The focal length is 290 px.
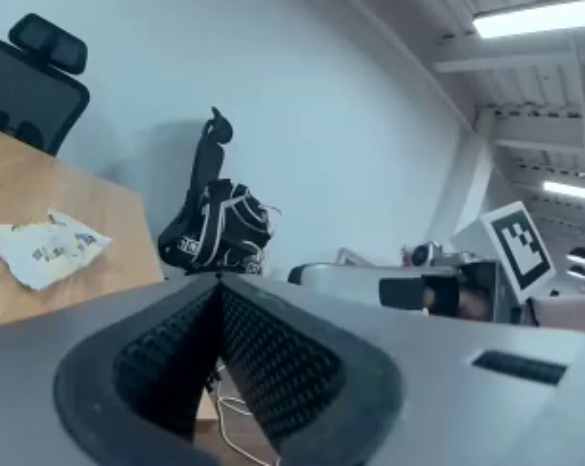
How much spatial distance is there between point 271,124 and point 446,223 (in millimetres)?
2708

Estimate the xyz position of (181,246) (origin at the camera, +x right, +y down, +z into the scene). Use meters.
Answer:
(-0.528, 0.084, 1.370)

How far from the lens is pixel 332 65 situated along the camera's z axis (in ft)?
6.780

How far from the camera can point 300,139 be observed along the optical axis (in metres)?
2.133

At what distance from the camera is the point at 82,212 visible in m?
0.506

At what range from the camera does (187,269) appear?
4.481 feet

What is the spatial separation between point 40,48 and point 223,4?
1227 millimetres

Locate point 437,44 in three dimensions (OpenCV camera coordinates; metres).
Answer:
(1.659, -1.827, 2.598)

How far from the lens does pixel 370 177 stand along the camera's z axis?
271.0cm

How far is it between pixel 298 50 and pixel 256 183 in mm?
1050

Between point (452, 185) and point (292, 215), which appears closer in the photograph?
point (292, 215)

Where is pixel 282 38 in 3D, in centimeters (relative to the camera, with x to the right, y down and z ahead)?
(-0.3, -136.0, 175.6)

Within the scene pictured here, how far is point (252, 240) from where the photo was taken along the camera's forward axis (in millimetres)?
1564

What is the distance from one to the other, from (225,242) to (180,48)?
3.981ft

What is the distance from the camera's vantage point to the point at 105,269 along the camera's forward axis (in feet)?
1.278

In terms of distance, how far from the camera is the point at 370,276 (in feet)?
0.596

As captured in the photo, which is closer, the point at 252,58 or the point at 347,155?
the point at 252,58

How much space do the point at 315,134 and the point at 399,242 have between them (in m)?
1.733

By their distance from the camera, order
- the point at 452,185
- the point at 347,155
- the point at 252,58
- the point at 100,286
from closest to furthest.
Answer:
the point at 100,286, the point at 252,58, the point at 347,155, the point at 452,185

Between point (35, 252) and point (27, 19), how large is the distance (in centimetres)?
114.2

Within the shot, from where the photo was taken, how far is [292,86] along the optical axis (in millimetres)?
1938

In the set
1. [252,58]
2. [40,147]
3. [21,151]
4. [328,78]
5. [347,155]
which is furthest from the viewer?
[347,155]
